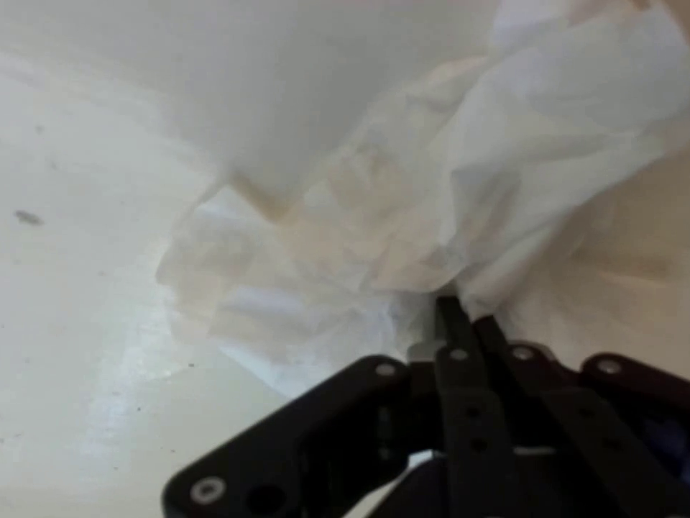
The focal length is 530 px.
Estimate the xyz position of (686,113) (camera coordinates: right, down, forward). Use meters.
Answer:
(0.096, -0.041, 0.144)

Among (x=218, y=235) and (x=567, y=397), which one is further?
(x=218, y=235)

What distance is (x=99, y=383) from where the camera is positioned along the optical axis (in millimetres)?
169

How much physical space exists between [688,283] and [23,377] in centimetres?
22.6

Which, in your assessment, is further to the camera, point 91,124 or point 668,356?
point 668,356

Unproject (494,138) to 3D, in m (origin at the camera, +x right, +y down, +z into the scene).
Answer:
(0.040, -0.032, 0.141)

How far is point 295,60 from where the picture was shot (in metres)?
0.128

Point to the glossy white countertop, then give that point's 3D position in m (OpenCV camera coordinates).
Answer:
(50, 302), at (-0.082, 0.012, 0.152)

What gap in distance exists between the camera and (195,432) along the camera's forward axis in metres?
0.187

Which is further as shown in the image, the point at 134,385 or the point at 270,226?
the point at 134,385

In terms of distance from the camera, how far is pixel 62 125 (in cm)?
12.8

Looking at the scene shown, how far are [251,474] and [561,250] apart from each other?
126mm

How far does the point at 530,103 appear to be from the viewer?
137 mm

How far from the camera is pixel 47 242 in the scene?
0.143m

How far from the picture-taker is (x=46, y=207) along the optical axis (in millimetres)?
138

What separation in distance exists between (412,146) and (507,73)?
0.100 ft

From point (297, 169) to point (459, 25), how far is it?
5.4 centimetres

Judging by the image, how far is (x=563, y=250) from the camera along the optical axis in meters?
0.171
